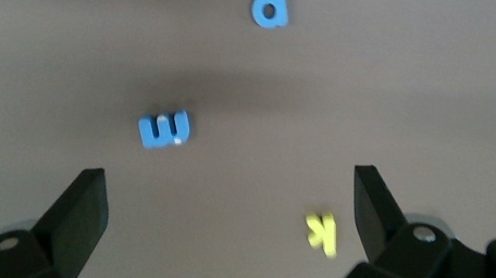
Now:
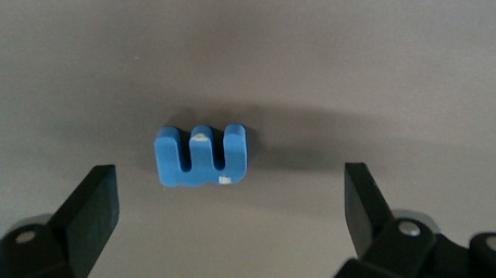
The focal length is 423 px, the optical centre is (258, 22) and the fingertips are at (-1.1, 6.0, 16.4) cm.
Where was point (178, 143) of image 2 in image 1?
[150, 121]
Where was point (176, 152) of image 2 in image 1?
[150, 127]
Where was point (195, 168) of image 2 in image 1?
[161, 135]
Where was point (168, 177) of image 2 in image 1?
[147, 143]
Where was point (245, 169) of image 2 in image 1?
[188, 133]
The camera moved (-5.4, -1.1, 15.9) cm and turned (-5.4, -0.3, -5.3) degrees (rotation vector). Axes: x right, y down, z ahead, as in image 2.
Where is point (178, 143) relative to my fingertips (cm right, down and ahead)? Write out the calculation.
Same point in image 1: (150, 121)
Lens distortion: small
Corrected for the turn = (150, 121) rotated by (5.4, 0.3, 5.3) degrees = (147, 70)
Shift in y = 70 - 143 = -73 px
Pixels from centre = 70 - 22 = 48 px
Depth = (focal length · move down - pixels from centre · move ahead) / shift = (423 · (-1.1) - 48 · 15.9) / (-73) = (-465.3 - 763.2) / (-73) = -1228.5 / (-73) = 16.8 cm
Right of the camera = (x - centre x) · depth / focal length = (178 - 258) · 16.8 / 423 = -3.2 cm
Down from the camera = (y - centre y) · depth / focal length = (143 - 22) · 16.8 / 423 = 4.8 cm
From the fingertips = (right, down, depth) - fingertips = (-3.2, 4.8, 16.8) - (-1.1, 6.0, 16.4) = (-2.1, -1.2, 0.4) cm
Between the fingers? maybe
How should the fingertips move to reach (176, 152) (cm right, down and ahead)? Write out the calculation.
Same point in image 1: (150, 127)
Lens distortion: small
Corrected for the turn = (150, 127) rotated by (5.4, 0.3, 5.3) degrees = (147, 75)
Shift in y = 75 - 152 = -77 px
Pixels from centre = 75 - 22 = 53 px
Depth = (focal length · move down - pixels from centre · move ahead) / shift = (423 · (-1.1) - 53 · 15.9) / (-77) = (-465.3 - 842.7) / (-77) = -1308 / (-77) = 17.0 cm
Right of the camera = (x - centre x) · depth / focal length = (176 - 258) · 17.0 / 423 = -3.3 cm
Down from the camera = (y - centre y) · depth / focal length = (152 - 22) · 17.0 / 423 = 5.2 cm
From the fingertips = (right, down, depth) - fingertips = (-3.3, 5.2, 17.0) - (-1.1, 6.0, 16.4) = (-2.2, -0.8, 0.6) cm
Between the fingers? maybe
